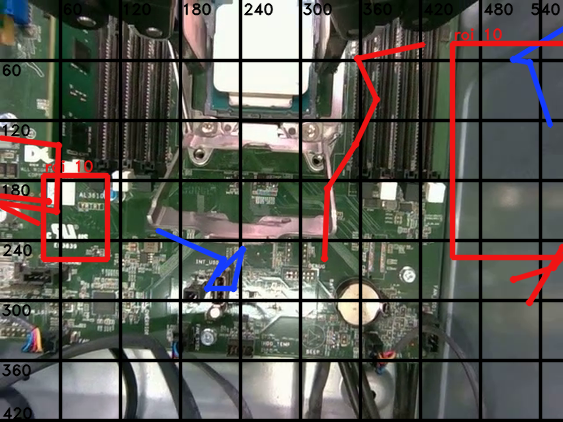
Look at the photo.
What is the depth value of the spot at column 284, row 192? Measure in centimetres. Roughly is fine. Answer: 17 cm
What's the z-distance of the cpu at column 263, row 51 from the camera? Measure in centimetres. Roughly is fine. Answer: 15 cm
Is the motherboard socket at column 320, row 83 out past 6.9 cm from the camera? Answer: Yep
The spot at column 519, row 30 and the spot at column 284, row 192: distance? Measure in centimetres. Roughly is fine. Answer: 11 cm
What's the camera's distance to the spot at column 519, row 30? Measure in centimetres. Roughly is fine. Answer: 12 cm
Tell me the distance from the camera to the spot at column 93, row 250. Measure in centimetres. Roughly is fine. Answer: 17 cm
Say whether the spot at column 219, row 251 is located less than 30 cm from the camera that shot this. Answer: Yep
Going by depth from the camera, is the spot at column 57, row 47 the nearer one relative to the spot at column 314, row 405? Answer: Yep
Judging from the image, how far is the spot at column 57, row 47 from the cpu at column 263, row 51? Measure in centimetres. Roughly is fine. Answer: 8 cm
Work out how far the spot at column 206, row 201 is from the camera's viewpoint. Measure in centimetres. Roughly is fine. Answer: 17 cm
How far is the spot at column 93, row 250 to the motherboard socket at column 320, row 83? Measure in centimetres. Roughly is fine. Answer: 13 cm
